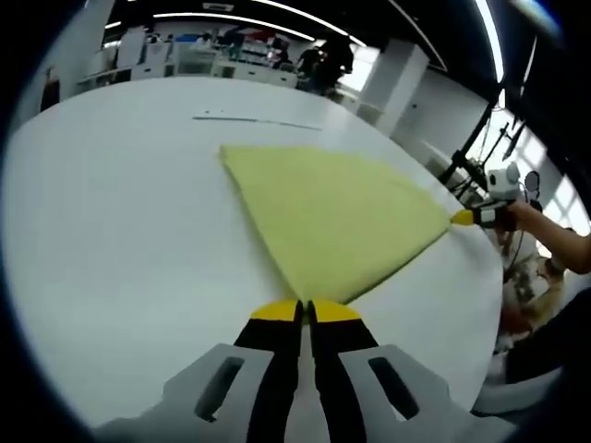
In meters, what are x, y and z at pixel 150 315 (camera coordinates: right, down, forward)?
(-0.093, 0.060, 0.080)

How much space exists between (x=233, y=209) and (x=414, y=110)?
211.62 inches

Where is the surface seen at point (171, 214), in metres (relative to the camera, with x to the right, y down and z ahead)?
(-0.110, -0.002, 0.136)

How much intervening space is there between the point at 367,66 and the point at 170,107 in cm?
546.8

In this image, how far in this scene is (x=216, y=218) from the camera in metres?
0.152

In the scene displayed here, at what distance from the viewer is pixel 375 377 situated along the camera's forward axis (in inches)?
1.78

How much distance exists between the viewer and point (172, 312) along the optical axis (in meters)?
0.088

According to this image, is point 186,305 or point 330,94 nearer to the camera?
point 186,305

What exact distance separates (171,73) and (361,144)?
210.9 centimetres

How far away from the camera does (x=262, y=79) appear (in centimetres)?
182.1

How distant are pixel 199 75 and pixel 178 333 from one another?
7.419ft

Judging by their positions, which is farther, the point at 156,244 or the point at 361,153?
the point at 361,153

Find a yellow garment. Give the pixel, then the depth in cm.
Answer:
(337, 212), 20.5 cm

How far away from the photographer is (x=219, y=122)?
0.959 ft

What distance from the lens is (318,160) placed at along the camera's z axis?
0.940 ft

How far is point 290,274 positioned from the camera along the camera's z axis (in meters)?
0.135

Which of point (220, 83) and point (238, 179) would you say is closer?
point (238, 179)

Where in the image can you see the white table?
[120, 231]

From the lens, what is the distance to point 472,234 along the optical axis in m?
0.364
